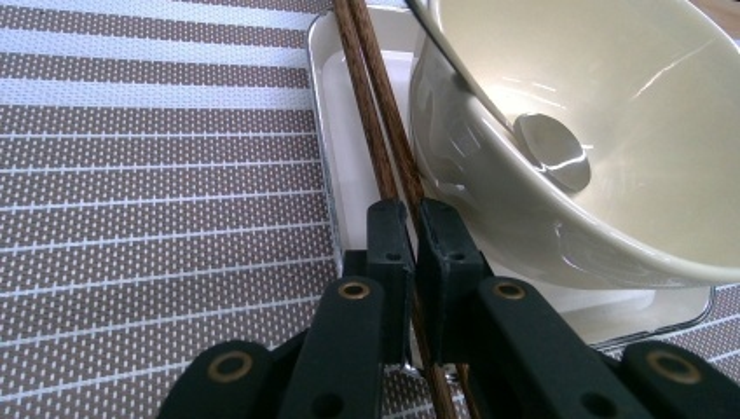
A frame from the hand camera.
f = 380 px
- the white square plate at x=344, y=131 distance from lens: 15.2 cm
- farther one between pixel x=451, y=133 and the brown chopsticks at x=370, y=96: The brown chopsticks at x=370, y=96
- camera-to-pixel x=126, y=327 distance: 10.3 cm
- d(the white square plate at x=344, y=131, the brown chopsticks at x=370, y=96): 2.6 cm
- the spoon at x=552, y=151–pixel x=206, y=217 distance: 13.5 cm
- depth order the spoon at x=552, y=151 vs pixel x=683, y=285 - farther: The spoon at x=552, y=151
